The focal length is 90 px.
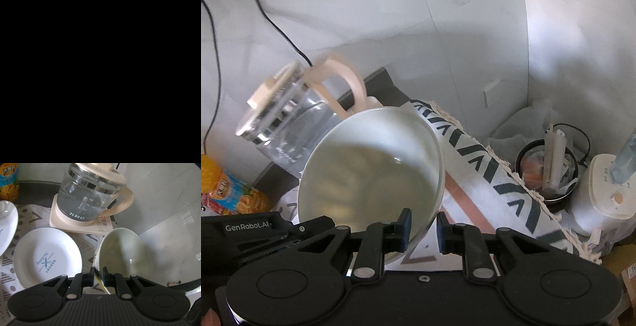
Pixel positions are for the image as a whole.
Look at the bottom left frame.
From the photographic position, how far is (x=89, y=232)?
290 millimetres

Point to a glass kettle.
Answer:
[87,199]

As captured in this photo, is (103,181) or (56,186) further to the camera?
(56,186)

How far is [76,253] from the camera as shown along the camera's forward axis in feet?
0.771

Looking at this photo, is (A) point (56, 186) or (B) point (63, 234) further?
(A) point (56, 186)

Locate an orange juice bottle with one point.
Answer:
[9, 183]

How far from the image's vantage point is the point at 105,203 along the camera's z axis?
21.1 centimetres

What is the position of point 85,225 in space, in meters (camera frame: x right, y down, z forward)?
(-0.043, -0.063, 0.282)

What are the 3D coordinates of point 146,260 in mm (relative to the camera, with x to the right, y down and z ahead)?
(113, 34, 202)

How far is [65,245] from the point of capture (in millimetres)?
238

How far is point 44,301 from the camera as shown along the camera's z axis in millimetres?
47

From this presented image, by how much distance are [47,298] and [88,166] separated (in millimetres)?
195

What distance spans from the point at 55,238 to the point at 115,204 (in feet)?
1.158

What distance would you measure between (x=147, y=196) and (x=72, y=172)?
0.420 meters

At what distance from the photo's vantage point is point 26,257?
17.7 centimetres

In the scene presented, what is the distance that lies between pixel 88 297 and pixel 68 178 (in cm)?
21.4

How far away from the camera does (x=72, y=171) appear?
0.140 m

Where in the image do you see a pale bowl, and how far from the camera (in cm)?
(124, 253), 22.4 cm

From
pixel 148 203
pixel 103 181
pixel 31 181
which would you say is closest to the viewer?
pixel 103 181

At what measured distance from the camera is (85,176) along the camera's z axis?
13.7 centimetres
